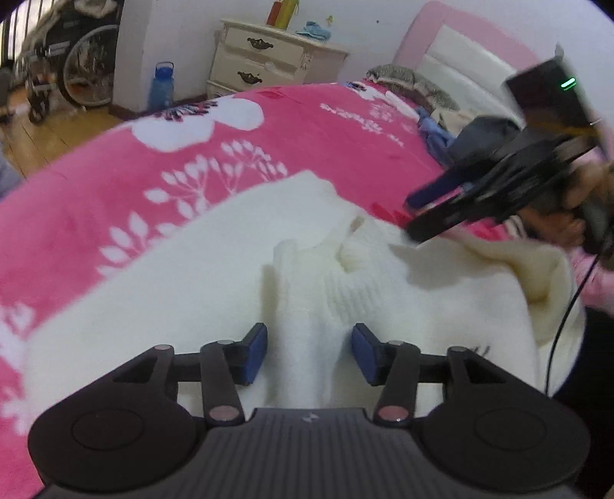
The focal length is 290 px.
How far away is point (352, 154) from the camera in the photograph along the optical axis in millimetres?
374

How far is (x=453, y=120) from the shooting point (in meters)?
0.602

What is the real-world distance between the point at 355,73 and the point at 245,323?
5.031 ft

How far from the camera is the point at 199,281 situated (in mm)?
160

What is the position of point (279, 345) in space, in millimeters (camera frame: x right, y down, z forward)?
(-16, 41, 138)

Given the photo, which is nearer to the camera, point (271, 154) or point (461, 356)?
point (461, 356)

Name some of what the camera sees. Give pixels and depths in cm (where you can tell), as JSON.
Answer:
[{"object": "wheelchair", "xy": [69, 58]}, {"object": "blue water bottle", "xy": [162, 86]}, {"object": "cream nightstand", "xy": [269, 58], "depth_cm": 104.7}, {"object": "pink flowered blanket", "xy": [115, 184], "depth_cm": 18.6}, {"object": "white knit sweater", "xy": [215, 269], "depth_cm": 16.9}, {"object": "black cable", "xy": [563, 321]}]

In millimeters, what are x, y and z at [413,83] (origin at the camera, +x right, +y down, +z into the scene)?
(379, -662, 858)

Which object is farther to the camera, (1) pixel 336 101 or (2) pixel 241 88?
(2) pixel 241 88

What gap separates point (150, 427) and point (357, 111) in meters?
0.623

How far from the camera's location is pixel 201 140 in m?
0.260

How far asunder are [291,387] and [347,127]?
1.440ft

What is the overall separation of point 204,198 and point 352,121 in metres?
0.377

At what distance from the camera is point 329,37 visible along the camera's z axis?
112.2cm

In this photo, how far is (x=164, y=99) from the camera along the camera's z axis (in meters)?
1.038

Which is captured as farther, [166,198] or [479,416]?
[166,198]

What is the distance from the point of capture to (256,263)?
0.178 m

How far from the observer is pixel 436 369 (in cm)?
9.0
